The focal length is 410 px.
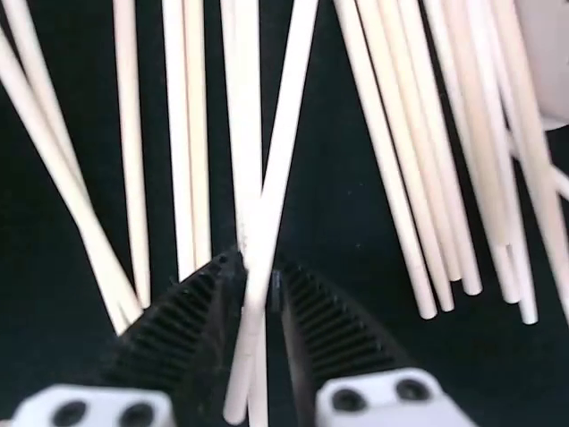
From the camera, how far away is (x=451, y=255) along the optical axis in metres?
0.15

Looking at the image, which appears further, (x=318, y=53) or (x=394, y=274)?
(x=394, y=274)

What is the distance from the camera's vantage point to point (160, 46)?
12.1 cm

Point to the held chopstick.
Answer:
[266, 222]

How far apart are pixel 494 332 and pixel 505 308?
0.01 meters

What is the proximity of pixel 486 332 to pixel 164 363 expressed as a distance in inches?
5.31

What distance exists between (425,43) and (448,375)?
0.13 metres

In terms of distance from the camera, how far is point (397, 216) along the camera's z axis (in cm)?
14.1

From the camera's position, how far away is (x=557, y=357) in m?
0.17

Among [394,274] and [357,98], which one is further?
[394,274]

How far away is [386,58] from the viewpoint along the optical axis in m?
0.12

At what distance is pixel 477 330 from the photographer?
0.17m

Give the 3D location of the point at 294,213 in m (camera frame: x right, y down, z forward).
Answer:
(0.004, 0.000, 0.142)

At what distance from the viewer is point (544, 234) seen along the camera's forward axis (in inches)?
5.78

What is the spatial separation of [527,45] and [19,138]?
0.506 ft

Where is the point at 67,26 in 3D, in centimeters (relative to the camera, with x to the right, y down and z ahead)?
(-6.3, -5.4, 11.7)

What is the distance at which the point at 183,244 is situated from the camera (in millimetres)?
139
